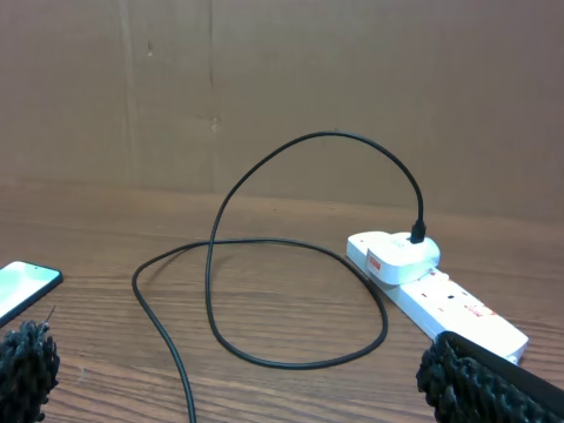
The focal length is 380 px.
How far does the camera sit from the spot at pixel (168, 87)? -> The range from the camera to the spot at pixel (168, 87) is 589 mm.
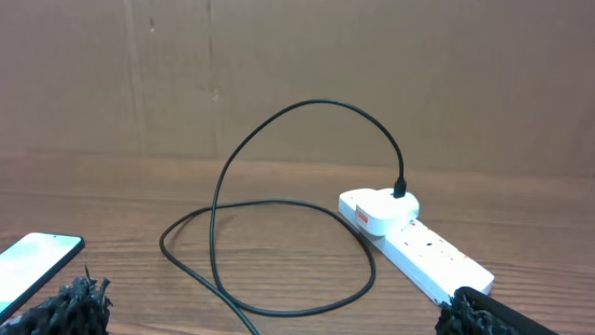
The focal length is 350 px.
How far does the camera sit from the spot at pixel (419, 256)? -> The range from the camera to the spot at pixel (419, 256) is 361 mm.
